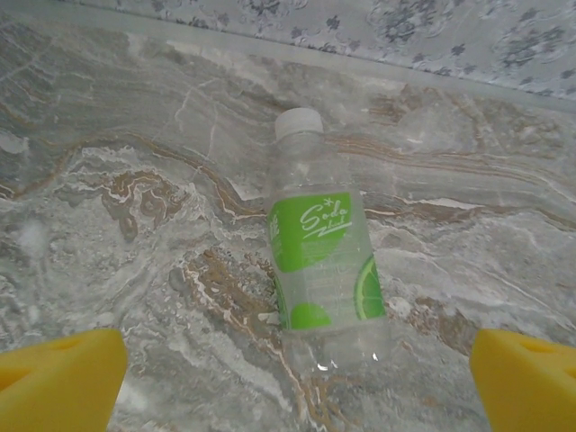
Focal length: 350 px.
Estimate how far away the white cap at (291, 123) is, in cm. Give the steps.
Physical size ≈ 3.0 cm
Edge pixels: (275, 126), (320, 118)
Size in pixels = √((320 - 275)² + (126 - 118)²) = 46 px
Depth = focal length · physical size / size in pixels = 350 · 3.0 / 46 = 22.8 cm
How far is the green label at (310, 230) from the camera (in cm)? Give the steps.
Physical size ≈ 4.6 cm
Edge pixels: (270, 238), (350, 224)
Size in pixels = √((350 - 270)² + (238 - 224)²) = 81 px
Depth = focal length · physical size / size in pixels = 350 · 4.6 / 81 = 19.9 cm
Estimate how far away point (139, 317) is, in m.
0.219
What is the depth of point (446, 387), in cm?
24.4
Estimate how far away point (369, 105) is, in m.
0.295
